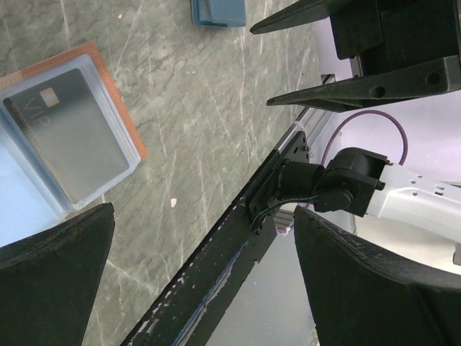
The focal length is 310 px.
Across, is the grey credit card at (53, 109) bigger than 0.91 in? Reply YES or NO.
YES

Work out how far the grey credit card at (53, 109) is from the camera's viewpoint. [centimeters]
21.0 cm

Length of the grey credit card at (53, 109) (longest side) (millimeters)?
84 mm

